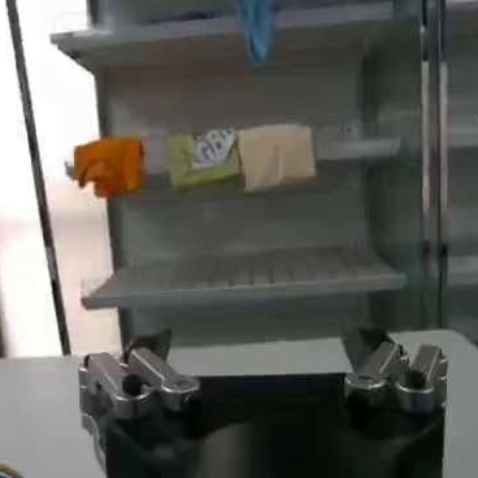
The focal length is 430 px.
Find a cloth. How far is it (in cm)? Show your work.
Location: (274, 147)
Opposite edges: (242, 161), (311, 150)
Span in the image = sqrt((311 - 242)^2 + (161 - 150)^2) = 70 px
Actual span: about 18.2 cm
Distance from the camera = focal length * actual span / span in the image = 430 * 18.2 / 70 = 111.8 cm
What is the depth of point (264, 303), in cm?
153.9
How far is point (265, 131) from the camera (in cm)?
112.8
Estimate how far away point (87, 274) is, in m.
1.801
